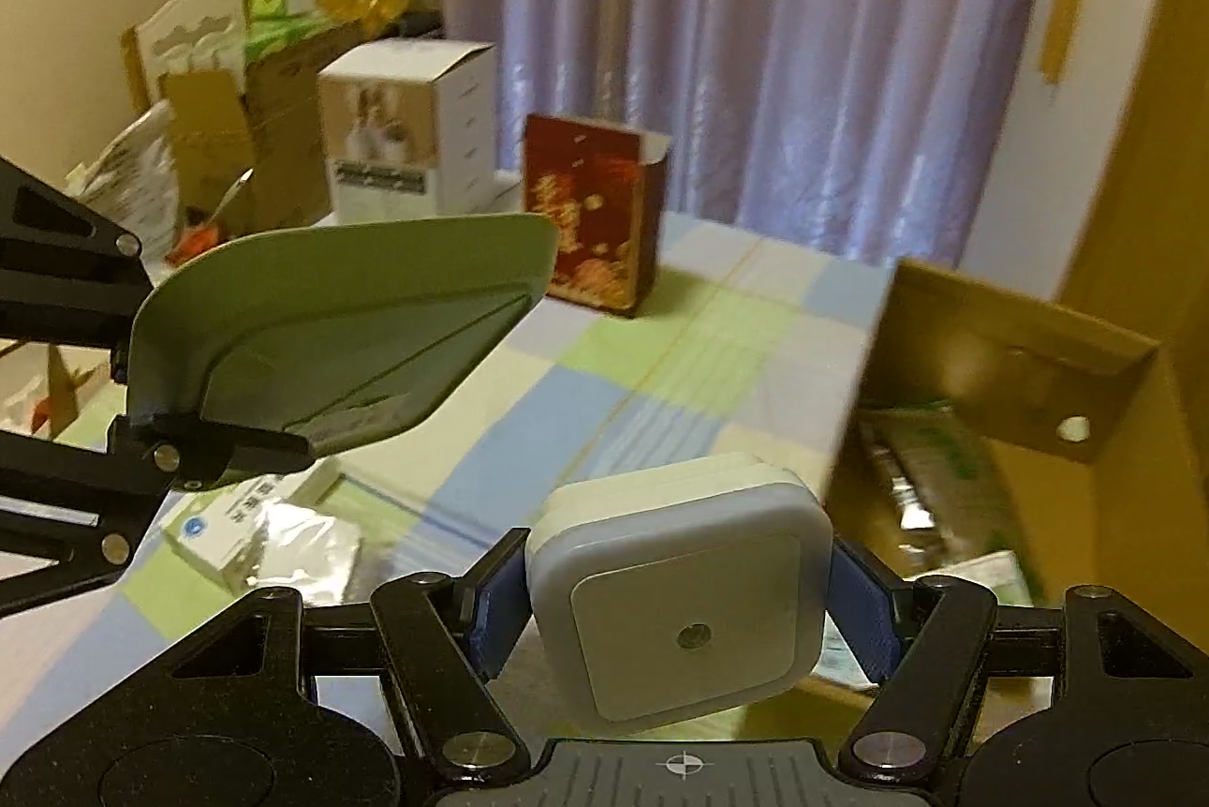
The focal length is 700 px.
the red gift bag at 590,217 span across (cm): 11
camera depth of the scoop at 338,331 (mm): 141
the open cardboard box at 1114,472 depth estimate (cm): 44
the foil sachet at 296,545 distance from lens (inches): 14
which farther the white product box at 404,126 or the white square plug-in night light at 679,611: white product box
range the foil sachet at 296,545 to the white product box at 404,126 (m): 0.38
